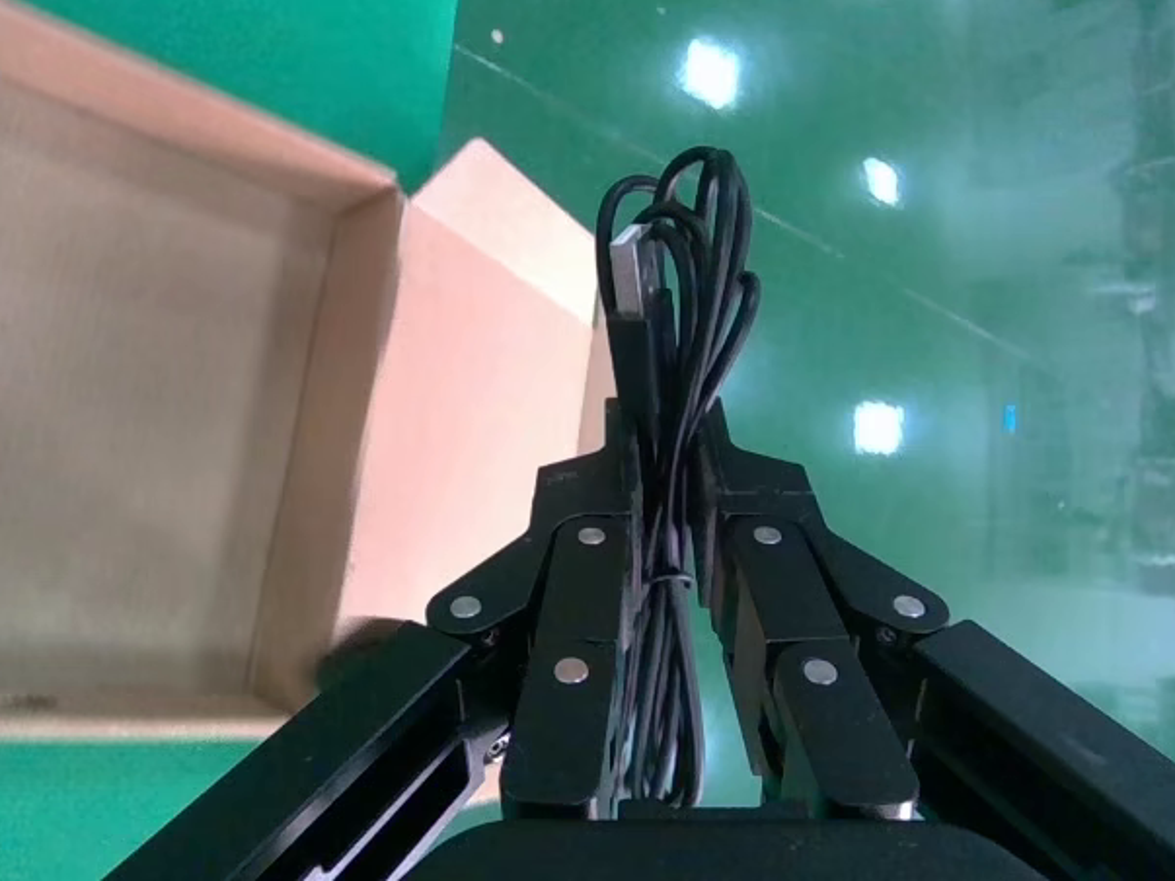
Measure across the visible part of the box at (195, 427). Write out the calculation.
Real span ~ 24.4 cm
Opposite edges: (195, 84), (195, 735)
Apparent span = 735 - 84 = 651 px
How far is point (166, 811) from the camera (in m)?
0.339
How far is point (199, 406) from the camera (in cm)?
35.9
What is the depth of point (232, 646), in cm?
36.1
